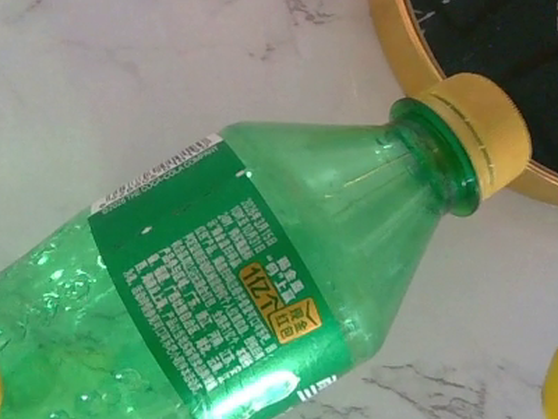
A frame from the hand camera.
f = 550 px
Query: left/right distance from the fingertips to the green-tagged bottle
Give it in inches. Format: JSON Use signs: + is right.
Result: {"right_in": -0.5}
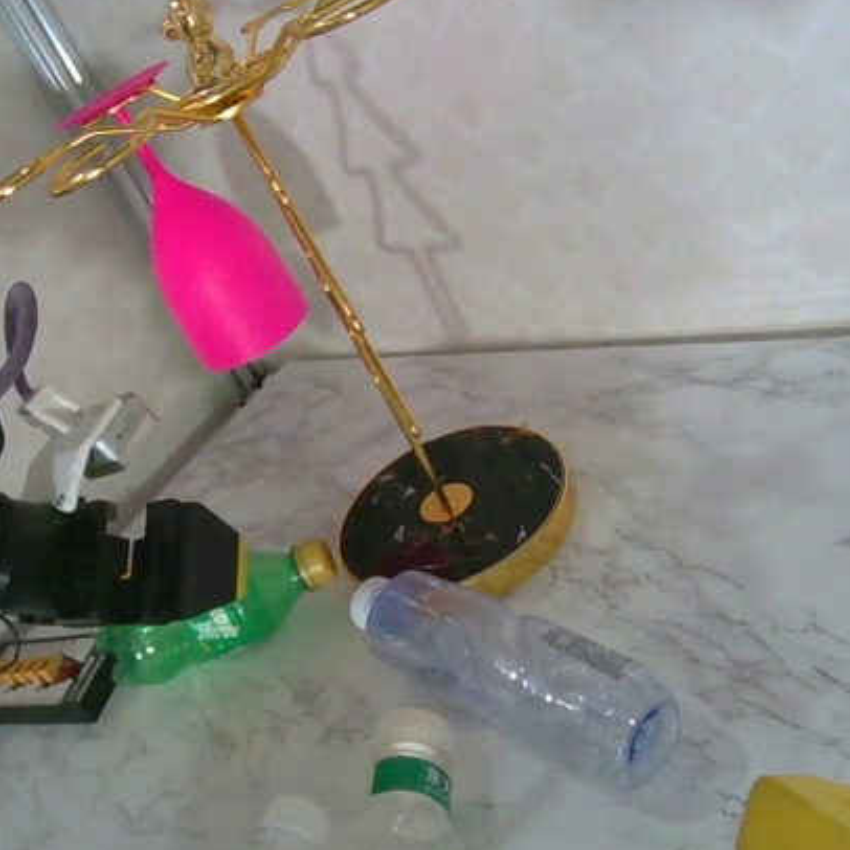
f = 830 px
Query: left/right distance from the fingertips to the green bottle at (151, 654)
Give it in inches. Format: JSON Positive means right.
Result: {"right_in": -4.4}
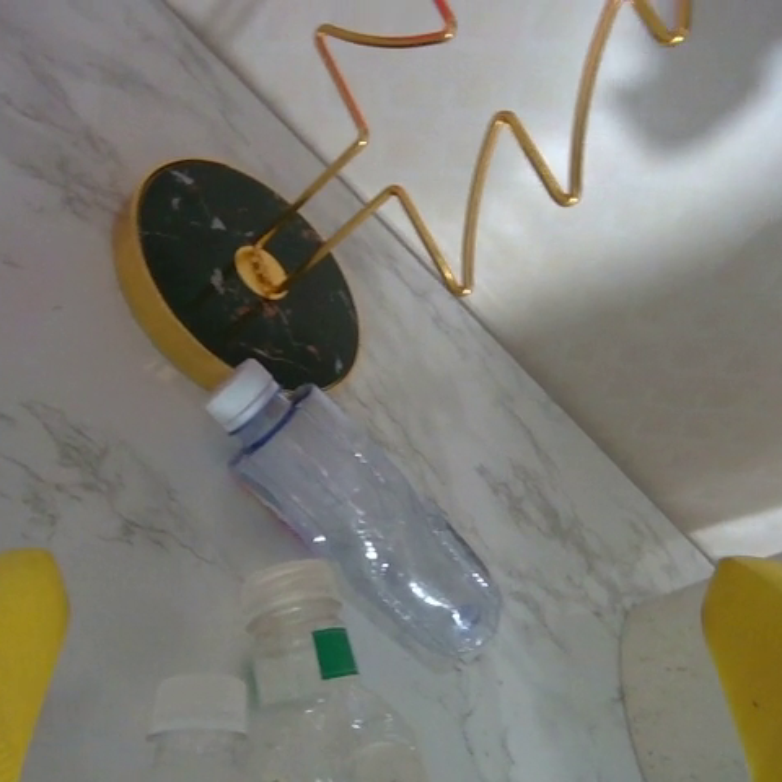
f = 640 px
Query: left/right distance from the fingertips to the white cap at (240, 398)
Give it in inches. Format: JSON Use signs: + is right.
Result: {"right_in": -2.5}
